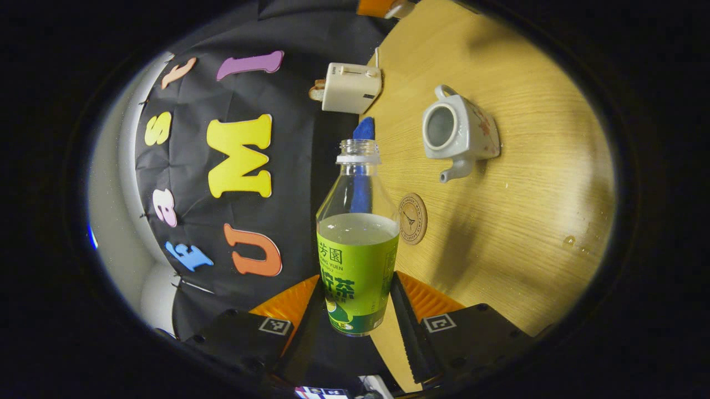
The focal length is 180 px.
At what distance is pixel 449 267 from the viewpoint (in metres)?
0.20

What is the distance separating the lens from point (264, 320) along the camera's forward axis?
0.06 m

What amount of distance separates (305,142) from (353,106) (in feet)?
0.69

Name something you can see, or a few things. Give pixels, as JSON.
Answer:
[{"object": "table", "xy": [521, 233]}, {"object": "water bottle", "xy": [358, 238]}, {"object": "teapot", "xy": [457, 133]}]

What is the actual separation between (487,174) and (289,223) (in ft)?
2.10

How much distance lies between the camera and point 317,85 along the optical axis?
1.276 feet

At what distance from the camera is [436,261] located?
22.1cm

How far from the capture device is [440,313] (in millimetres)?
73

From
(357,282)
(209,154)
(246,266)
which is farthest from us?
(246,266)

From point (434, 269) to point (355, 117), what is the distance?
0.58m

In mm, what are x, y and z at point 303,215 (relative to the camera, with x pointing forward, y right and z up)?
(636, -191, -51)

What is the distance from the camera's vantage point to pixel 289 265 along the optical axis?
69.4 cm

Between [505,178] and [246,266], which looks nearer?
[505,178]

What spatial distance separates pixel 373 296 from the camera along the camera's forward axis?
111 mm

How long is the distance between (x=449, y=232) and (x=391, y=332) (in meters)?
0.34

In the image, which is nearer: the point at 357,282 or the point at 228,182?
the point at 357,282

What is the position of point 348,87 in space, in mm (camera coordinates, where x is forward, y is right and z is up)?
(339, -16, 317)

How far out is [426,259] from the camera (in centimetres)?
24.6
